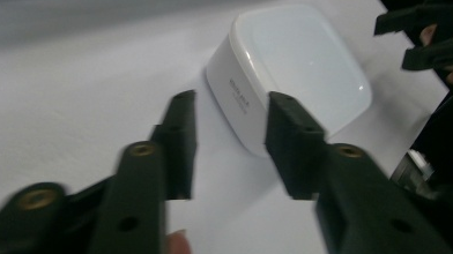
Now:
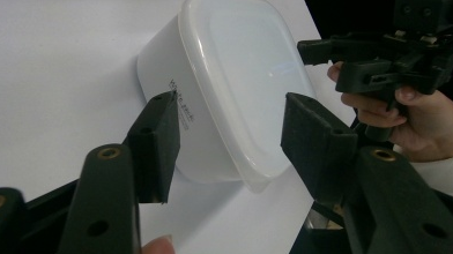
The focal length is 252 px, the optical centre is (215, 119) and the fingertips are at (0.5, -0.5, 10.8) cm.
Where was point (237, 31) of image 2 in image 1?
[277, 35]
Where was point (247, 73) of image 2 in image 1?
[288, 66]
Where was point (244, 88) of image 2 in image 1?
[285, 78]
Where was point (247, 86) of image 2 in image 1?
[288, 76]
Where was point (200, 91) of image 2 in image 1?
[250, 84]
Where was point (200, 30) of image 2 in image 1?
[245, 41]
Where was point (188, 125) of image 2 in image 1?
[246, 110]
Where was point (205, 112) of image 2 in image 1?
[256, 99]
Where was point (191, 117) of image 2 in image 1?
[247, 104]
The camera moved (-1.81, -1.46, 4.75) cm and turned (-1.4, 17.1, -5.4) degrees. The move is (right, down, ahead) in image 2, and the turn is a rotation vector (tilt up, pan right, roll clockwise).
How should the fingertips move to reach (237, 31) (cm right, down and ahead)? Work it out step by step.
In image 1: (277, 35)
Lens distortion: small
Without the rotation = (277, 35) rotated by (1.4, -17.1, 5.4) degrees = (209, 33)
Shift in x = 209 − 237 = -28 px
Pixels from centre = 209 − 215 = -6 px
Depth = (focal length × move right − pixels from centre × move ahead) ÷ shift = (252 × (-1.81) − (-6) × 4.75) ÷ (-28) = (-456.12 − (-28.5)) ÷ (-28) = -427.62 ÷ (-28) = 15.3 cm
Right of the camera = (x − centre x) × depth ÷ focal length = (237 − 215) × 15.3 ÷ 252 = 1.3 cm
Down from the camera = (y − centre y) × depth ÷ focal length = (31 − 119) × 15.3 ÷ 252 = -5.3 cm
Offset = (right, down, depth) − fingertips = (1.3, -5.3, 15.3) − (0.5, -0.5, 10.8) = (0.8, -4.8, 4.5) cm
Between the fingers? no
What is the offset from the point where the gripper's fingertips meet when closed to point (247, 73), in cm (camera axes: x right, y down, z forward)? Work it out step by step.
In image 1: (288, 66)
Lens distortion: small
Without the rotation = (288, 66) rotated by (1.4, -17.1, 5.4) degrees = (216, 65)
Shift in x = 216 − 247 = -31 px
Pixels from centre = 216 − 215 = 1 px
Depth = (focal length × move right − pixels from centre × move ahead) ÷ shift = (252 × (-1.81) − 1 × 4.75) ÷ (-31) = (-456.12 − 4.75) ÷ (-31) = -460.87 ÷ (-31) = 14.9 cm
Right of the camera = (x − centre x) × depth ÷ focal length = (247 − 215) × 14.9 ÷ 252 = 1.9 cm
Down from the camera = (y − centre y) × depth ÷ focal length = (73 − 119) × 14.9 ÷ 252 = -2.7 cm
Offset = (right, down, depth) − fingertips = (1.9, -2.7, 14.9) − (0.5, -0.5, 10.8) = (1.4, -2.2, 4.1) cm
Between the fingers? no
